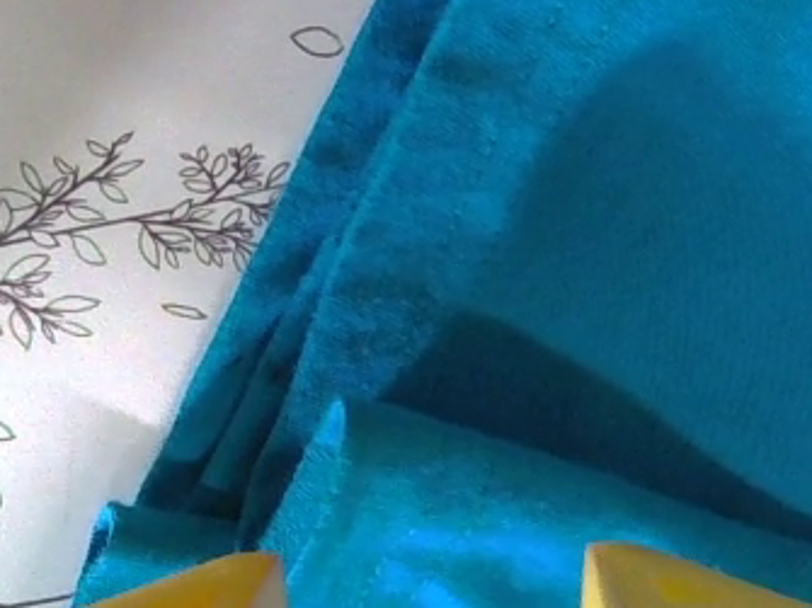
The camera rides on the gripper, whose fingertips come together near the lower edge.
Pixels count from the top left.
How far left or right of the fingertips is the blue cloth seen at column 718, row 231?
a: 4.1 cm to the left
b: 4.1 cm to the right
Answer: b
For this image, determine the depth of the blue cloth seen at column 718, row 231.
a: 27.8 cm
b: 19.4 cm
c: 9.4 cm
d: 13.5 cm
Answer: d
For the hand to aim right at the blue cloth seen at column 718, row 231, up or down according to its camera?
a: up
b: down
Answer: a
